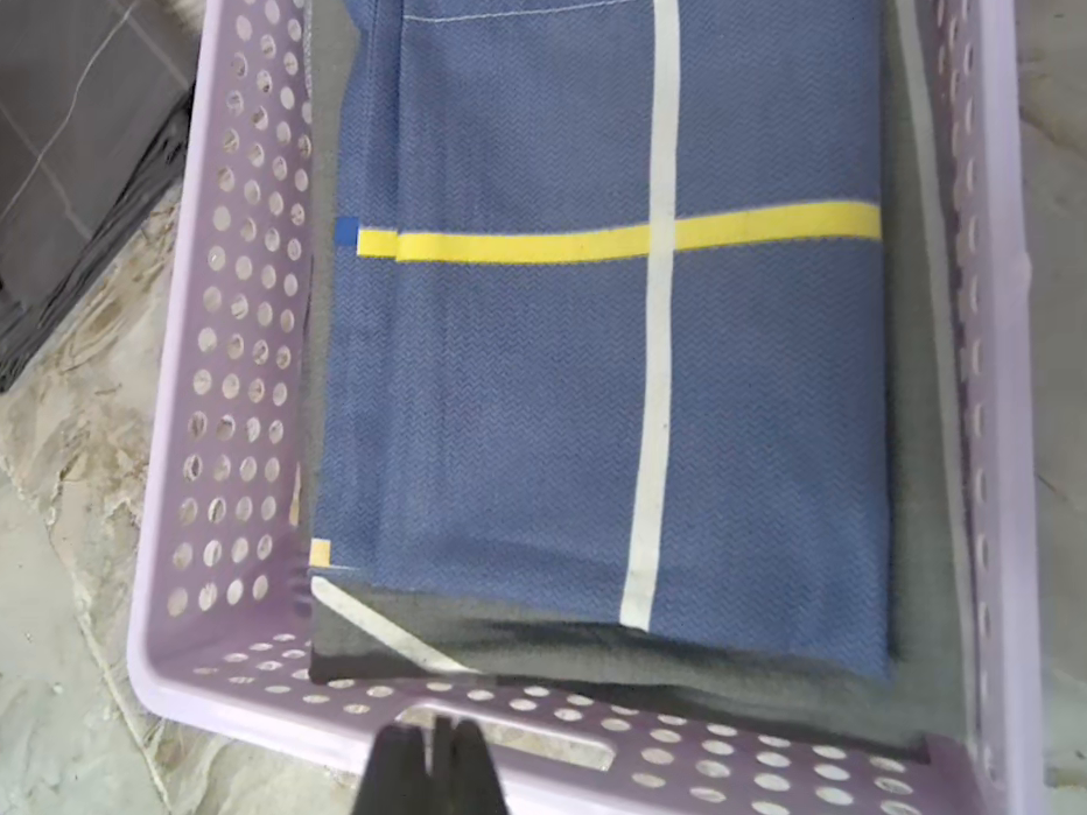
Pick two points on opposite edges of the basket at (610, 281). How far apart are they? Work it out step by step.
Real size ≈ 25.2 cm
Endpoints: (173, 281), (1028, 281)
Apparent size = 1028 - 173 = 855 px
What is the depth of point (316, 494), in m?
0.280
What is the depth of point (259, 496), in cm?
31.8
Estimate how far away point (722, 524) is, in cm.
21.1
